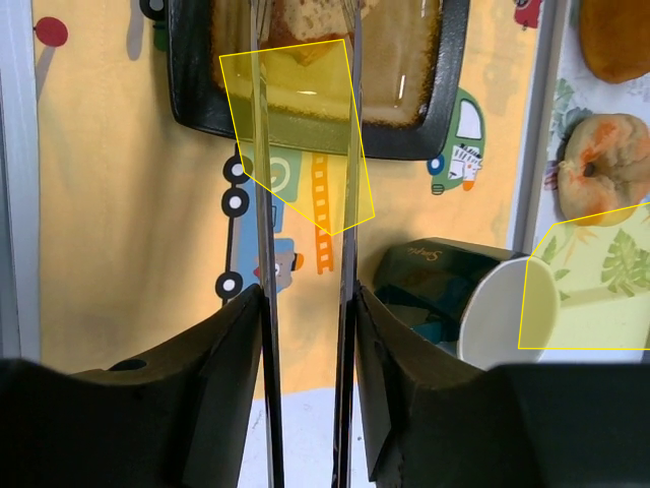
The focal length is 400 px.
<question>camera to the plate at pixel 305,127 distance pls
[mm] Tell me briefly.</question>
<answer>249 mm, roughly.</answer>
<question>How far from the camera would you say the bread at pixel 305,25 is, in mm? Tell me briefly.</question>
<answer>I'd estimate 229 mm.</answer>
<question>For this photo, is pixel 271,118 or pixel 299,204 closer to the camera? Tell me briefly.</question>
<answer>Pixel 271,118, I think.</answer>
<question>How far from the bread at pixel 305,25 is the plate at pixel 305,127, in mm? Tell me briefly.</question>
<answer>Estimated: 57 mm.</answer>
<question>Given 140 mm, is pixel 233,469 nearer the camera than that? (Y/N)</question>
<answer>Y</answer>
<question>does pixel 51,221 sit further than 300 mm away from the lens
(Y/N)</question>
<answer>N</answer>
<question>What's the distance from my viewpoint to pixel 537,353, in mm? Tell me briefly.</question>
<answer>The depth is 251 mm.</answer>
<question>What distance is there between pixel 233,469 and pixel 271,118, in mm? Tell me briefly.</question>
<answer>Somewhere around 193 mm.</answer>
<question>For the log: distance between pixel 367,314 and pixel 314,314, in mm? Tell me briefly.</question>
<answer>approx 192 mm</answer>
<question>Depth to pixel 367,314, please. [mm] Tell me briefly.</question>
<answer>Pixel 367,314 sits about 114 mm away.</answer>
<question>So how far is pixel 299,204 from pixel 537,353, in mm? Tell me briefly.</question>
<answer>184 mm or so.</answer>
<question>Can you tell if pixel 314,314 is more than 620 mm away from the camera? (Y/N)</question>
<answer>N</answer>
